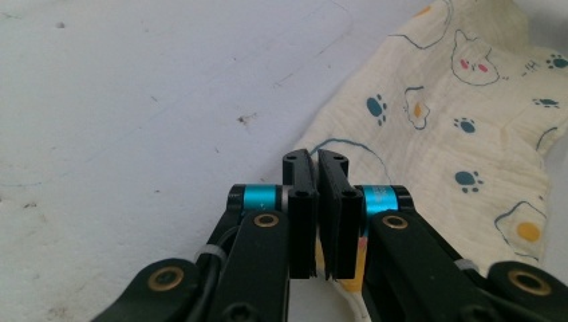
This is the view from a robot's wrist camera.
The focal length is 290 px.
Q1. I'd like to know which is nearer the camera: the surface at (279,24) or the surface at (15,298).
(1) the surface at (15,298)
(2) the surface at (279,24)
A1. 1

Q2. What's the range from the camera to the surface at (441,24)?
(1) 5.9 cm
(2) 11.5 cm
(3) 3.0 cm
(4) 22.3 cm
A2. 4

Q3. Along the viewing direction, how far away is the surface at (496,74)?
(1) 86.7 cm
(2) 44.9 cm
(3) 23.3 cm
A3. 3

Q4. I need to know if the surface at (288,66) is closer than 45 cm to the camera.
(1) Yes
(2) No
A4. 1

